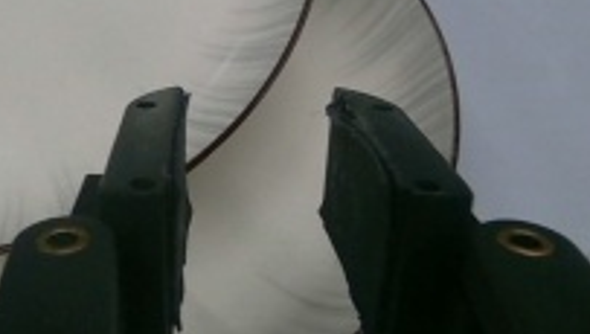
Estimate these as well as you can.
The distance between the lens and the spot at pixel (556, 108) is 0.205 metres.
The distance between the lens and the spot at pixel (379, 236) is 0.083 metres.
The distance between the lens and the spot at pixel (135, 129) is 0.090 metres.
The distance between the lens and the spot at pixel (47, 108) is 0.169 metres.
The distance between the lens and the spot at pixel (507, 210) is 0.183 metres.
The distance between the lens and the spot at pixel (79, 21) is 0.175 metres.
